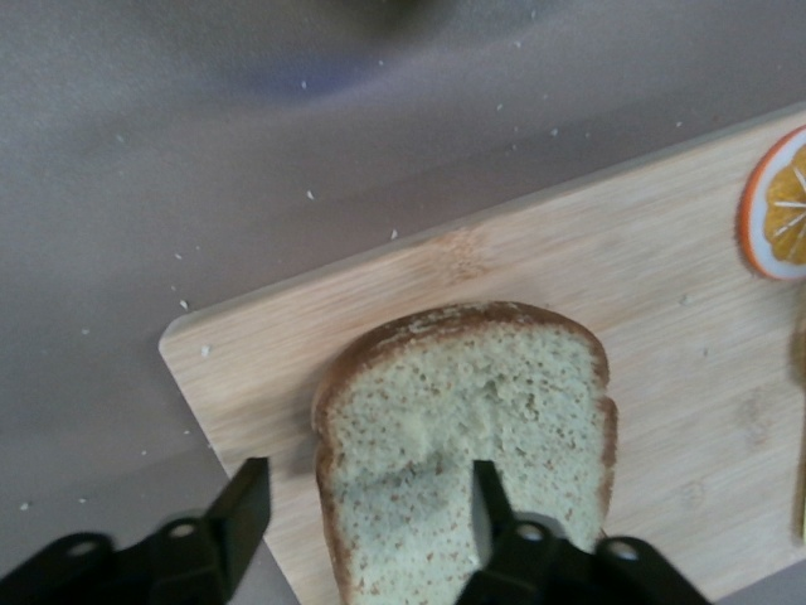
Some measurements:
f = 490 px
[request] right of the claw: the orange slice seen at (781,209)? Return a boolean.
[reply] true
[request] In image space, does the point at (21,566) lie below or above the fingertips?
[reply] The point at (21,566) appears below the fingertips in the frame.
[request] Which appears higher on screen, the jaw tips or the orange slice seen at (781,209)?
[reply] The orange slice seen at (781,209) is higher in the image.
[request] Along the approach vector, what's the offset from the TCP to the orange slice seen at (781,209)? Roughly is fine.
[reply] Estimated 0.02 m.
